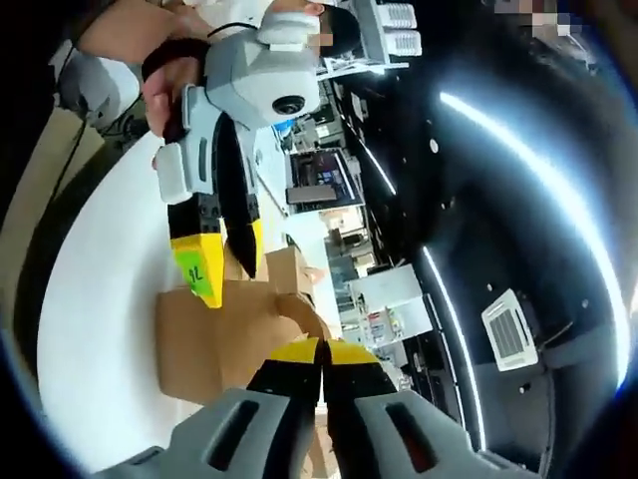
Question: What's the z-distance of the surface at (265,183) from the camera?
Answer: 0.54 meters

Question: From the camera's viewpoint, is the surface at (270,76) closer in than the surface at (480,134)? True or false?
Answer: True

Question: How far away does the surface at (462,248) sit from the point where this was shot?
Answer: 2.73 meters

Question: Which is farther away in this picture, the surface at (208,373) or the surface at (487,226)?
Answer: The surface at (487,226)

Question: Has the surface at (325,139) got more than 2.6 meters of space between it and the camera? True or false?
Answer: True

Question: Work out how far the surface at (265,183) is from the surface at (270,76).
Answer: 0.47 meters

